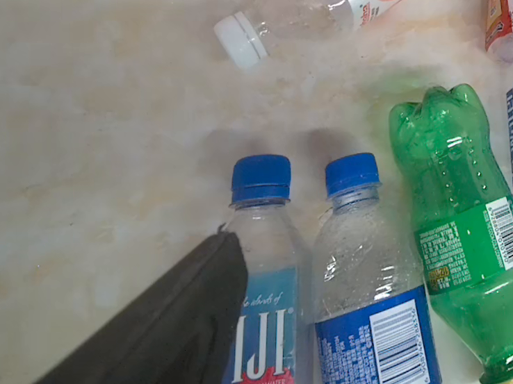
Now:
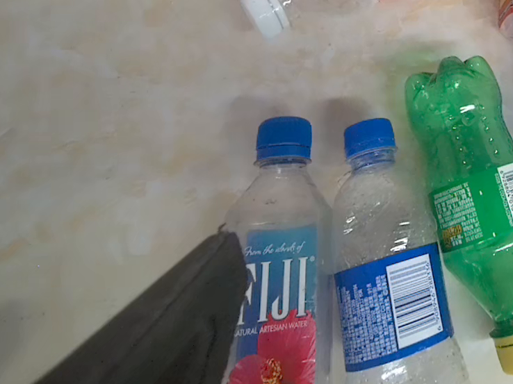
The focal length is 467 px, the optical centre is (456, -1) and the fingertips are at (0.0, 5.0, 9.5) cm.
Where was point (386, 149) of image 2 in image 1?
[369, 186]
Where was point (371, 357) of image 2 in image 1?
out of view
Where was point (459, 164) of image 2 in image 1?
[445, 201]
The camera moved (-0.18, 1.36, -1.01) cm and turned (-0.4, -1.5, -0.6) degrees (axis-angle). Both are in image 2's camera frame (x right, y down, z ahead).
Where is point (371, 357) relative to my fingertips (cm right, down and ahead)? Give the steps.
Same point in image 1: out of view, so can't triangulate
Depth ≈ 21.6 cm
Right of the camera ≈ -4.0 cm
Down from the camera ≈ 15.6 cm
Offset = (right, down, depth) - fingertips = (-4.0, 15.6, 21.6) - (0.0, 5.0, 9.5) = (-4.0, 10.6, 12.1) cm
If I closed now, would that point be between the fingertips? no
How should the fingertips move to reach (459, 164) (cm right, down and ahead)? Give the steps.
Same point in image 1: (445, 201)
Lens distortion: small
Without the rotation = (445, 201) rotated by (0.4, 1.5, 0.6) degrees = (455, 197)
Parallax in y = 197 - 164 = 33 px
Pixels from centre = 197 - (-1) = 198 px
Depth = (focal length * move down - pixels from centre * move ahead) / parallax = (467 * 1.36 - 198 * (-1.01)) / 33 = (635.12 - (-199.98)) / 33 = 835.1 / 33 = 25.3 cm
Right of the camera ≈ 0.1 cm
Down from the camera ≈ 8.4 cm
Offset = (right, down, depth) - fingertips = (0.1, 8.4, 25.3) - (0.0, 5.0, 9.5) = (0.1, 3.4, 15.8) cm
If I closed now, would that point be between the fingertips? no
